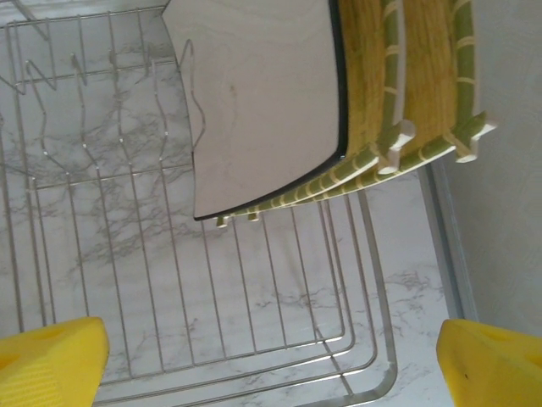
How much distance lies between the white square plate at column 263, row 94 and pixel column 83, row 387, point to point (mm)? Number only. 169
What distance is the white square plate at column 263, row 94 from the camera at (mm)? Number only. 201
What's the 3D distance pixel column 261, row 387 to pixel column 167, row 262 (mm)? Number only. 162
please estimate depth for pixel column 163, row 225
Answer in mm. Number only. 350
